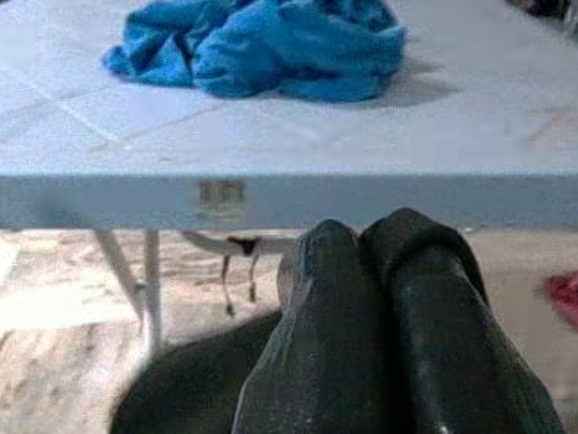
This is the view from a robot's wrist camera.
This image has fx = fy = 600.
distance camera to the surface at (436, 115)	45.5 centimetres.
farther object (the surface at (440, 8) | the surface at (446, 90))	The surface at (440, 8).
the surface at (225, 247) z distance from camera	89.5 centimetres.
